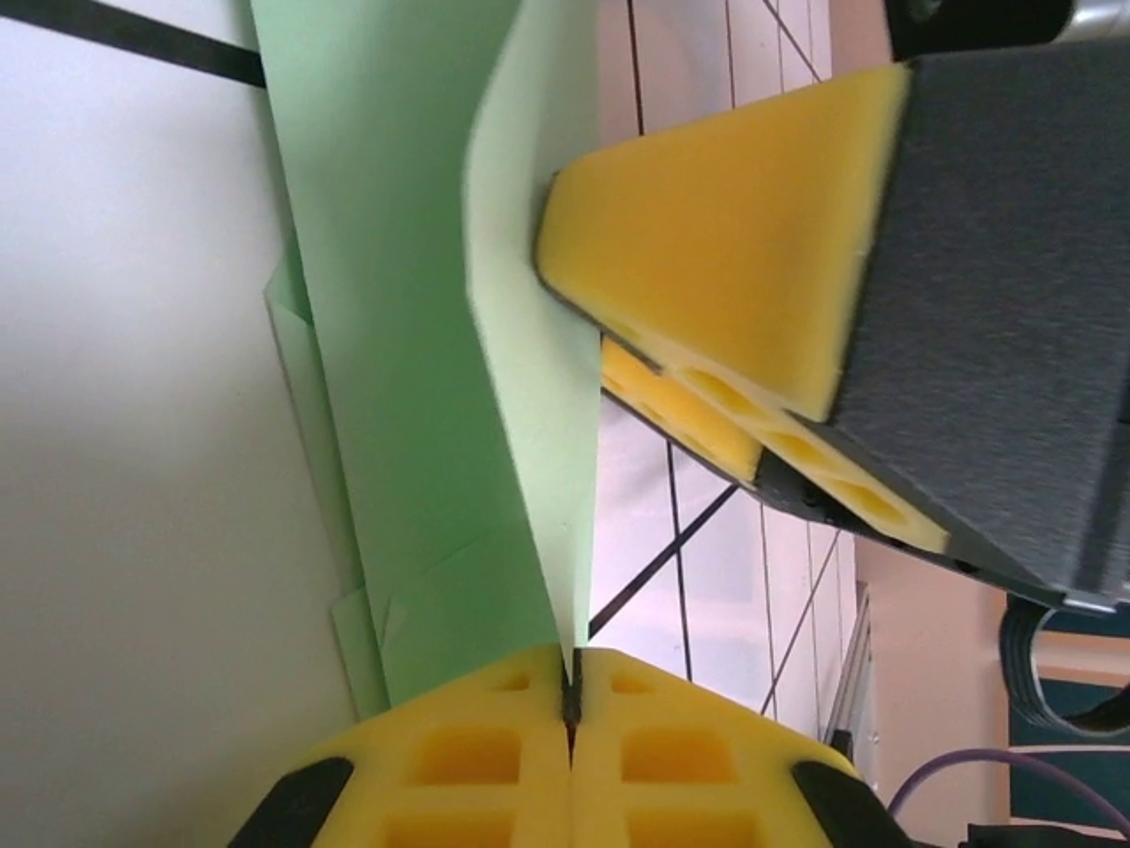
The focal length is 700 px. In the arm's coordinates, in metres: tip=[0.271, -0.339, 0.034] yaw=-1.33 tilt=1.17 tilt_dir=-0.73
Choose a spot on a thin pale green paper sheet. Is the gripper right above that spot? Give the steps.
Thin pale green paper sheet: at (375, 80)
Where the gripper would land: (488, 670)
Error right in the image ~ -0.022 m
Error up in the image ~ 0.078 m
Image right, in the arm's axes = (cos(yaw), sin(yaw)) = (cos(-1.33), sin(-1.33)) = (0.238, -0.971)
Image up, in the arm's axes = (-sin(yaw), cos(yaw)) = (0.971, 0.238)
Move = error right * image right + error up * image up = -0.022 * (0.238, -0.971) + 0.078 * (0.971, 0.238) = (0.071, 0.040) m
Target = tip + move = (0.271, -0.339) + (0.071, 0.040) = (0.342, -0.299) m
Length of the move = sqrt(0.071**2 + 0.040**2) = 0.081 m
Lined up (within 0.02 m)? 0.081 >= 0.02, so no
